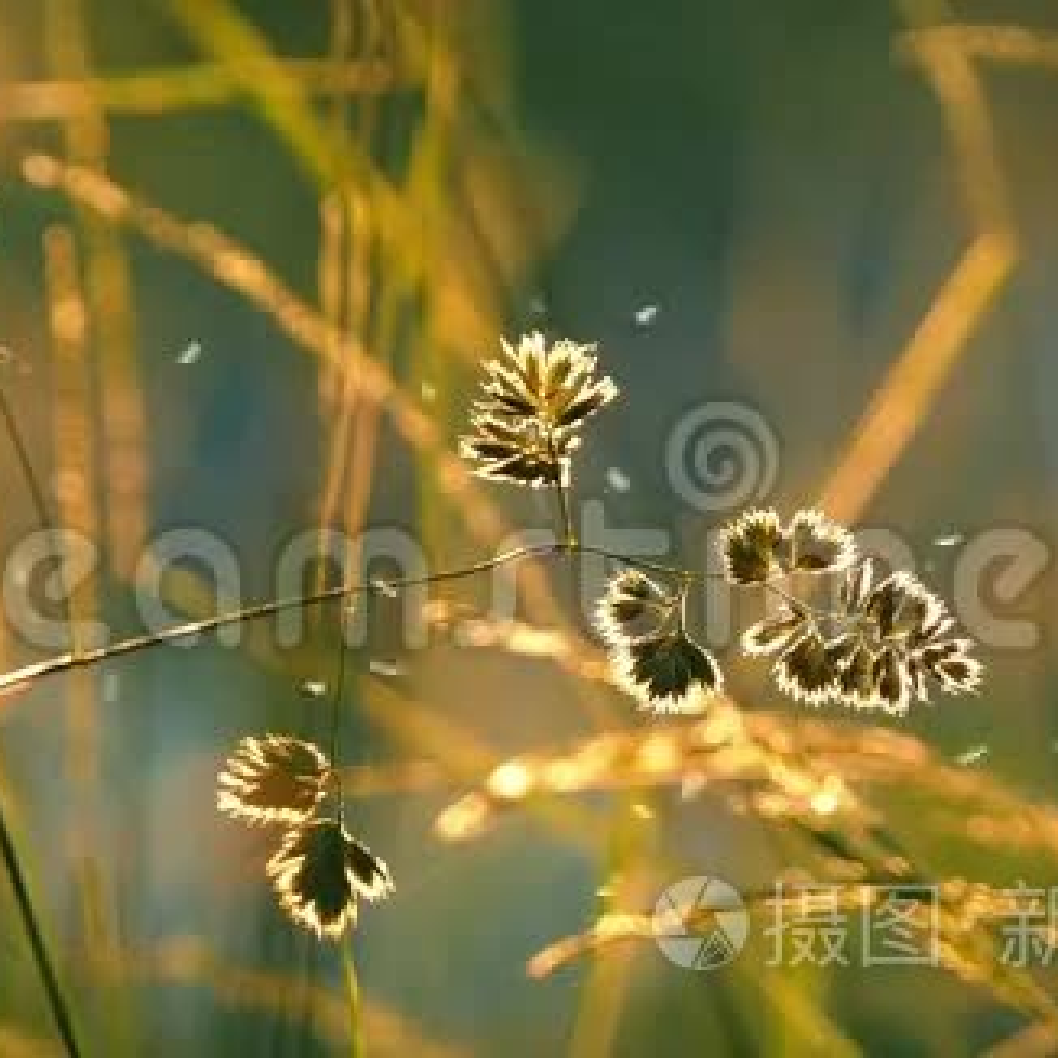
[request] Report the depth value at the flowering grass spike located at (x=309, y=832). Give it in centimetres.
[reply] about 33.6 centimetres
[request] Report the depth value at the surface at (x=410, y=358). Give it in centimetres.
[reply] about 43.9 centimetres
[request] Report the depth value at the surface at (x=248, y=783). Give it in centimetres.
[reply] about 33.4 centimetres
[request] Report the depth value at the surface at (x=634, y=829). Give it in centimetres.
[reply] about 40.6 centimetres
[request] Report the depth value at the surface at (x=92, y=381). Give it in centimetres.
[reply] about 43.2 centimetres
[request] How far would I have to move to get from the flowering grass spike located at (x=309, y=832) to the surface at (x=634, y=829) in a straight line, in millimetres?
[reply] about 78 millimetres
